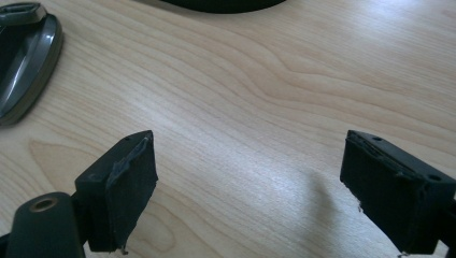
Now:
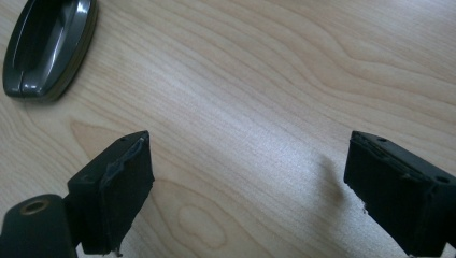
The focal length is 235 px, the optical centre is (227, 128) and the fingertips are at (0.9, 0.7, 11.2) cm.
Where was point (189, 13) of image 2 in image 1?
[147, 40]
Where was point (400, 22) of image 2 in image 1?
[331, 39]
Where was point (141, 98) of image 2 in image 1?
[99, 116]
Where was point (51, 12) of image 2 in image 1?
[16, 43]
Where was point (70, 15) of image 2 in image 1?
[33, 45]
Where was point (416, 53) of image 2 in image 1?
[345, 64]
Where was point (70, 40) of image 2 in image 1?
[32, 66]
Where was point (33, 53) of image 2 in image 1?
out of view
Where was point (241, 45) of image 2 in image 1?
[193, 65]
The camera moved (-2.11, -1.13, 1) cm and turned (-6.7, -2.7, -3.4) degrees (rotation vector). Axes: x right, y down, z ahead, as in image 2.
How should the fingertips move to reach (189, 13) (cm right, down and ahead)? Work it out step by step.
Match in image 1: (147, 40)
Lens distortion: small
With the camera's turn undone = (147, 40) rotated by (6.7, 2.7, 3.4) degrees = (162, 4)
Parallax in x = 162 - 189 = -27 px
Pixels from centre = 162 - 227 = -65 px
Depth = (focal length · move right - pixels from centre · move ahead) / parallax = (235 · (-2.11) - (-65) · 1) / (-27) = (-495.85 - (-65)) / (-27) = -430.85 / (-27) = 16.0 cm
Right of the camera = (x - centre x) · depth / focal length = (189 - 227) · 16.0 / 235 = -2.6 cm
Down from the camera = (y - centre y) · depth / focal length = (13 - 128) · 16.0 / 235 = -7.8 cm
From the fingertips = (right, down, depth) - fingertips = (-2.6, -7.8, 16.0) - (0.9, 0.7, 11.2) = (-3.5, -8.5, 4.8) cm
Between the fingers? no
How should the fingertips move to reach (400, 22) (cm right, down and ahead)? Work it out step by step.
Match in image 1: (331, 39)
Lens distortion: small
With the camera's turn undone = (331, 39) rotated by (6.7, 2.7, 3.4) degrees = (357, 11)
Parallax in x = 357 - 400 = -43 px
Pixels from centre = 357 - 227 = 130 px
Depth = (focal length · move right - pixels from centre · move ahead) / parallax = (235 · (-2.11) - 130 · 1) / (-43) = (-495.85 - 130) / (-43) = -625.85 / (-43) = 14.6 cm
Right of the camera ≈ 10.9 cm
Down from the camera ≈ -6.7 cm
From the fingertips = (right, down, depth) - fingertips = (10.9, -6.7, 14.6) - (0.9, 0.7, 11.2) = (10.0, -7.4, 3.4) cm
Between the fingers? no
